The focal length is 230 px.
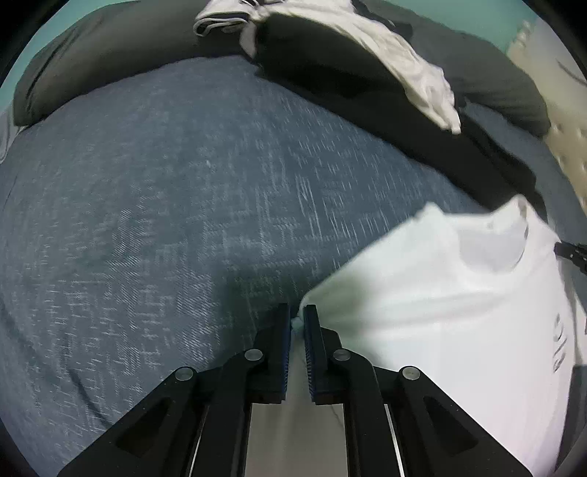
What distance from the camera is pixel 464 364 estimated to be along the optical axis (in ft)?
0.366

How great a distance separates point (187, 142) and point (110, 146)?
9.6cm

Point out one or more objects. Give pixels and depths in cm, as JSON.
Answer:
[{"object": "soft white cotton t-shirt", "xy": [451, 294], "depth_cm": 12.6}, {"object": "blue woven bed cover", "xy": [165, 220], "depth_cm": 13.0}]

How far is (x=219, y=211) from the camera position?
13.7cm

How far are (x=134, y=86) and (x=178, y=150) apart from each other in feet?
0.735

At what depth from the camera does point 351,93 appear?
8.12 inches

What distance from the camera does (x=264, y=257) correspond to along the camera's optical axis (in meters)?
0.128

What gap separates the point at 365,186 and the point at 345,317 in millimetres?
99

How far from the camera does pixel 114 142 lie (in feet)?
0.517

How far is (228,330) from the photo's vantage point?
0.108m

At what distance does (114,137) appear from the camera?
0.161 metres

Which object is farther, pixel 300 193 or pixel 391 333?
pixel 300 193

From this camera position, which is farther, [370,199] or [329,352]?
[370,199]

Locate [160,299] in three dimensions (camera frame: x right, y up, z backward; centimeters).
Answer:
(-7.4, -2.8, -11.0)

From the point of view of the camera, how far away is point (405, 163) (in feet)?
0.602

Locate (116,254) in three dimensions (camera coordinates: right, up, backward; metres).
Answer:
(-0.114, -0.003, -0.116)

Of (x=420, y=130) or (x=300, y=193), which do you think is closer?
(x=300, y=193)

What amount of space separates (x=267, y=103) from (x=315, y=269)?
0.181 metres
